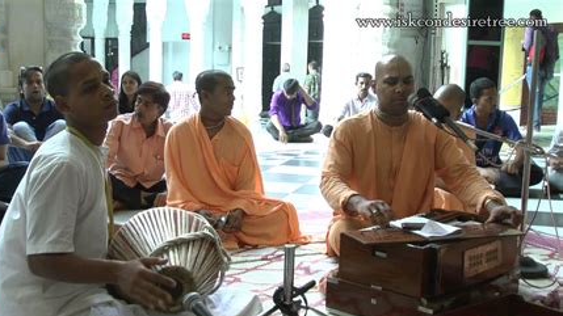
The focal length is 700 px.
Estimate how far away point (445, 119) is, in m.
2.559
